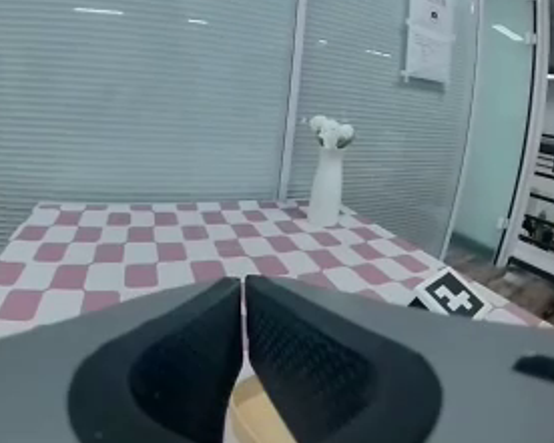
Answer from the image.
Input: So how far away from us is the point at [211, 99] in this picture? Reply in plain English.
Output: The camera sees the point at [211, 99] at a depth of 85.5 cm.
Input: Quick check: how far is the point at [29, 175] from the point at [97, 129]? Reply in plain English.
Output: As the crow flies, the point at [29, 175] to the point at [97, 129] is 25.8 cm.
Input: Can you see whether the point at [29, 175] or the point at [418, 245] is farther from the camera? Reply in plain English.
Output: Of the point at [29, 175] and the point at [418, 245], the camera is farther from the point at [418, 245].
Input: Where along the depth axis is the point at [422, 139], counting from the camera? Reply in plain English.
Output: The point at [422, 139] lies at roughly 131.6 cm from the camera.
